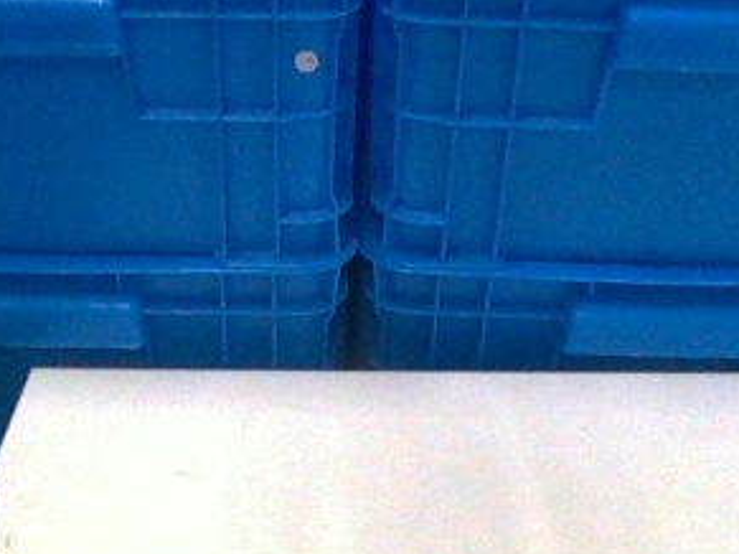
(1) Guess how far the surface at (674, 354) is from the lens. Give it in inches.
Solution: 21.1
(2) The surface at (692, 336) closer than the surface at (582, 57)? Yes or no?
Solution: no
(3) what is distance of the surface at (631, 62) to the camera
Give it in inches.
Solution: 17.7
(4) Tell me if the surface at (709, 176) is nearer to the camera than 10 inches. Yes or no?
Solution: no
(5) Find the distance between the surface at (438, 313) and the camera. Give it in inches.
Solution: 21.2
